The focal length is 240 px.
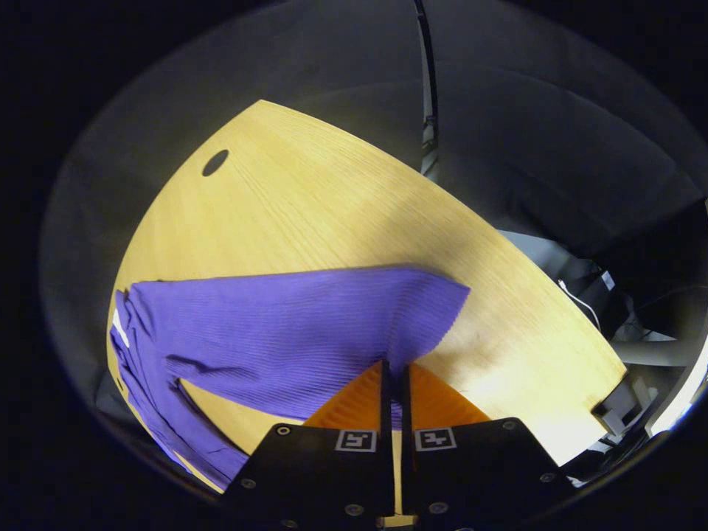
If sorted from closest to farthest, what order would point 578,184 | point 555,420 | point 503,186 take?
1. point 555,420
2. point 578,184
3. point 503,186

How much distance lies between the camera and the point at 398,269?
0.521 ft

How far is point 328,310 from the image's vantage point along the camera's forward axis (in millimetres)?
167

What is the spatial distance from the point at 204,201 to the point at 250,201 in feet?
0.324

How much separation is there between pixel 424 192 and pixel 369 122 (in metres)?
0.486

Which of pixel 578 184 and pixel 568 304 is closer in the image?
pixel 568 304

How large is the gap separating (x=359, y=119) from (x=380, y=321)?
1.834 feet

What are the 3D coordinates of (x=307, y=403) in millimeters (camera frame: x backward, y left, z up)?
(-146, 38, -115)

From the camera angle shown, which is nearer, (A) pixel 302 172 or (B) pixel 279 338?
(B) pixel 279 338

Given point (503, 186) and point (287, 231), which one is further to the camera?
point (503, 186)

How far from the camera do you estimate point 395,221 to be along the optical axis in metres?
0.172

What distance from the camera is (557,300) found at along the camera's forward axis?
11.8 cm

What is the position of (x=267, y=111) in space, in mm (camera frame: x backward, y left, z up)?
(-292, 154, 284)

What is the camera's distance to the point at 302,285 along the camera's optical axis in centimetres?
18.1

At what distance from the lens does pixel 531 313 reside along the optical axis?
12.4cm

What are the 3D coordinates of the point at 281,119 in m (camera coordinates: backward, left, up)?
(-0.264, 0.111, 0.231)

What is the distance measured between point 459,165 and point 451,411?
911 mm

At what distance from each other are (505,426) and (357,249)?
0.155 meters

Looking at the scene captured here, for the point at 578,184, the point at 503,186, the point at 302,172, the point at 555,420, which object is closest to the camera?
the point at 555,420

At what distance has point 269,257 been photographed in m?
0.195

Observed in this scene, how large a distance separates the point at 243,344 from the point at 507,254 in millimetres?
227

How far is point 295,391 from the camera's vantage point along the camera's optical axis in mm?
153

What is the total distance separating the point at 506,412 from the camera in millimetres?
110
